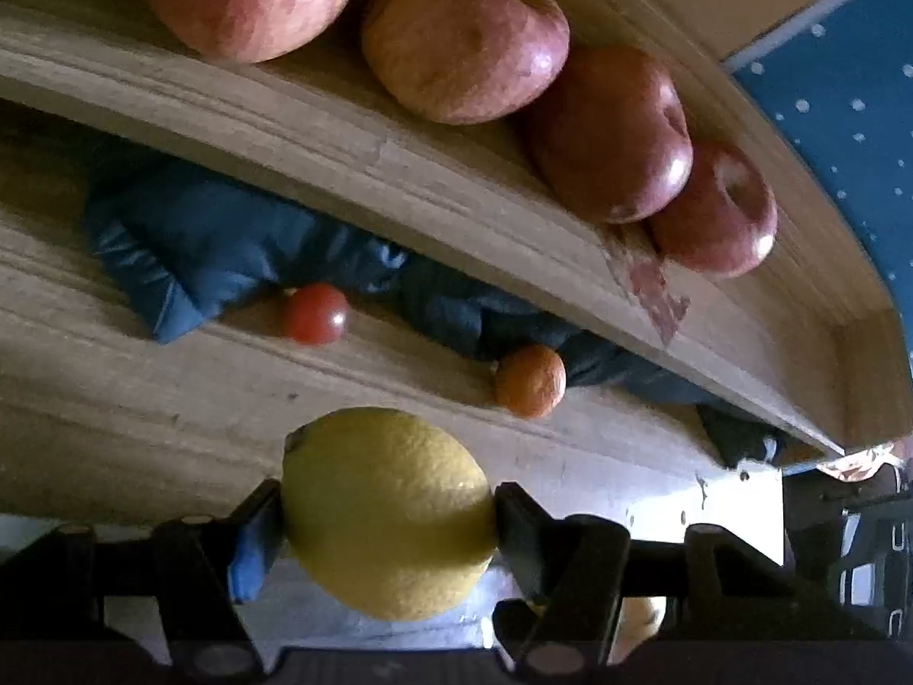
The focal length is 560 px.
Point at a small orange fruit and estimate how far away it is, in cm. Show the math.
Pixel: (530, 377)
Endpoints: (530, 346), (530, 418)
Apparent span = 418 - 346 = 72 px
True span ≈ 3.3 cm
Distance from the camera = focal length * true span / apparent span = 560 * 3.3 / 72 = 25.7 cm
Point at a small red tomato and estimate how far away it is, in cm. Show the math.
Pixel: (314, 315)
Endpoints: (284, 313), (348, 313)
Apparent span = 348 - 284 = 64 px
True span ≈ 2.5 cm
Distance from the camera = focal length * true span / apparent span = 560 * 2.5 / 64 = 21.9 cm
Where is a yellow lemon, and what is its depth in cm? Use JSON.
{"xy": [386, 502], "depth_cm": 11.8}
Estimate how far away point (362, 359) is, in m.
0.232
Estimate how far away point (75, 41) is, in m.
0.134
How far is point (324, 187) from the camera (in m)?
0.167
